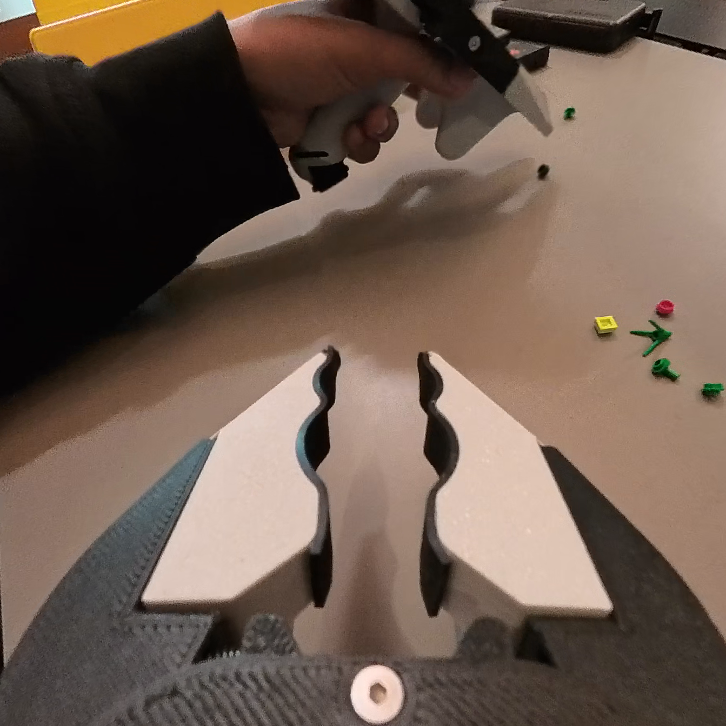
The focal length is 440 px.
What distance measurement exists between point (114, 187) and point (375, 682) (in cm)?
23.9

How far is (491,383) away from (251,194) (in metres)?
0.164

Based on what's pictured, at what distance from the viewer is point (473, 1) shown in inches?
20.78

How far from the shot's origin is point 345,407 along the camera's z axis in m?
0.209

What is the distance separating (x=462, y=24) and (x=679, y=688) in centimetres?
25.0

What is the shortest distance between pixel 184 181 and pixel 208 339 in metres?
0.081

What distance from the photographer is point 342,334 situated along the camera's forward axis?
239 mm

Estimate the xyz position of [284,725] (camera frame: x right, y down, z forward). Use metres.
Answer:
(-0.008, 0.040, 0.045)

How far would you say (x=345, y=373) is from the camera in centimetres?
22.2

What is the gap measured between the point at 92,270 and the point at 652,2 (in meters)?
0.584

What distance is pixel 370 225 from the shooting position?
297mm

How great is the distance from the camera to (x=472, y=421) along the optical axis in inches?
3.86

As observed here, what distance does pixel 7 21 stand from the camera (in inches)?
20.30

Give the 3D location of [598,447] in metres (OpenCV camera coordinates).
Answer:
(0.098, 0.036, 0.176)

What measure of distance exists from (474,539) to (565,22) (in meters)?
0.504

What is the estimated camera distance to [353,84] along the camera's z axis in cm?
23.3

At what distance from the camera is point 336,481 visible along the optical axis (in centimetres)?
18.5

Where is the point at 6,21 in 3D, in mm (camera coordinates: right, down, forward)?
(-383, -364, 516)
